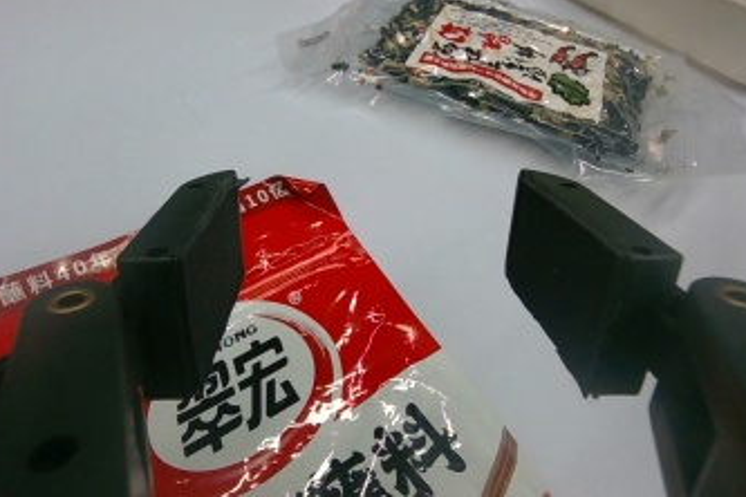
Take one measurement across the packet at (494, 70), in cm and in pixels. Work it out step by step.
True size ≈ 24.2 cm
Edges: (332, 17), (691, 136)
Size in the image = sqrt((691 - 332)^2 + (136 - 17)^2) = 378 px
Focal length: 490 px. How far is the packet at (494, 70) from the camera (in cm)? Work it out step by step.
Distance = focal length * true size / size in the image = 490 * 24.2 / 378 = 31.4 cm
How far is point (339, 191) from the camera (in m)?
0.243
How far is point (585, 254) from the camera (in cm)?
8.4
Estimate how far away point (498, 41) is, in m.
0.328
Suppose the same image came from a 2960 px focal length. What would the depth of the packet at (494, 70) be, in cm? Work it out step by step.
Distance = focal length * true size / size in the image = 2960 * 24.2 / 378 = 189.5 cm
